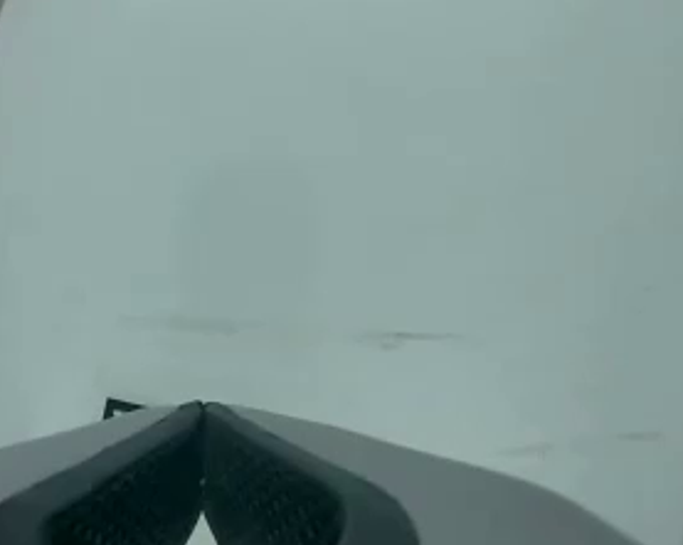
The camera sees pixel (430, 420) at a depth of 509 millimetres.
The z-distance from the camera to pixel (311, 156) is 541 millimetres.
Seen from the camera, pixel (454, 205) lies at a depth of 530 millimetres.
The distance from the camera to pixel (521, 371) is 511 millimetres.
Relative to the camera, pixel (514, 277) sits at a depth of 521 millimetres.
Pixel (373, 334) lies at roughly 520 millimetres from the camera.
Pixel (183, 393) is at a depth of 519 millimetres.
